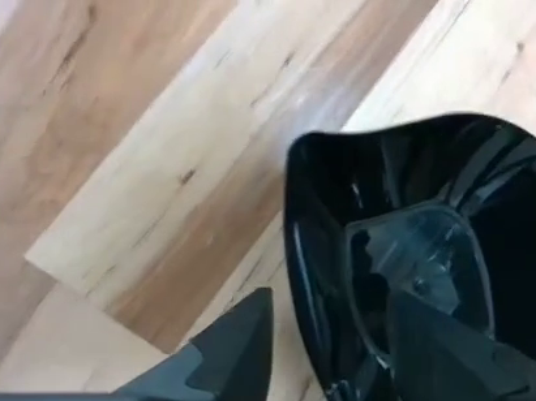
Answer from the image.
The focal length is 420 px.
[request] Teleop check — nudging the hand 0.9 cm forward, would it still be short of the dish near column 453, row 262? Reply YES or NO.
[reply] YES
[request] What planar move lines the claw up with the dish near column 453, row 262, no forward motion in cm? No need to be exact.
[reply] right 4, up 0
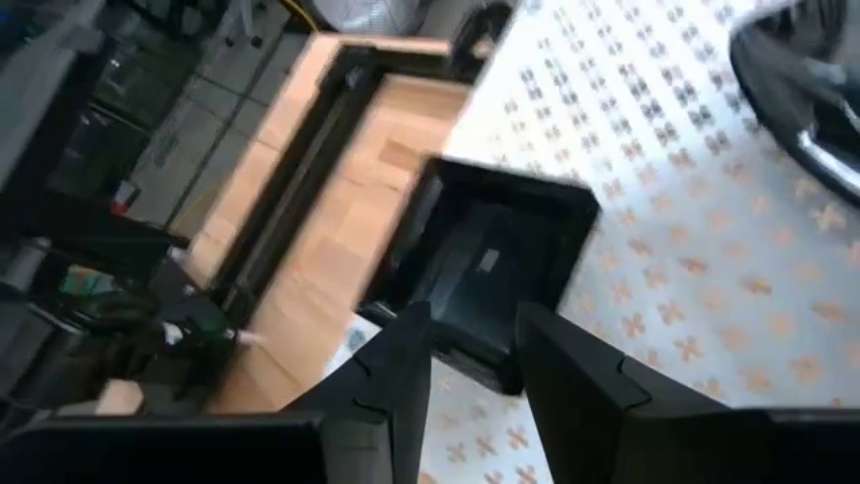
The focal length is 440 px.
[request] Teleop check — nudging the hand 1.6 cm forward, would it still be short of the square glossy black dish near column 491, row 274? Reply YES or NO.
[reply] YES
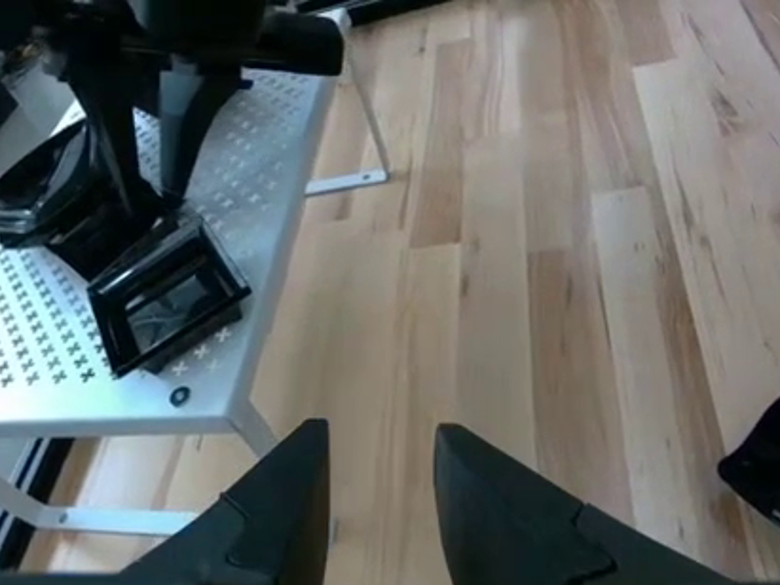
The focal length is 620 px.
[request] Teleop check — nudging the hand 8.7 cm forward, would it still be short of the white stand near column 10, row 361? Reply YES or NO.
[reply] YES
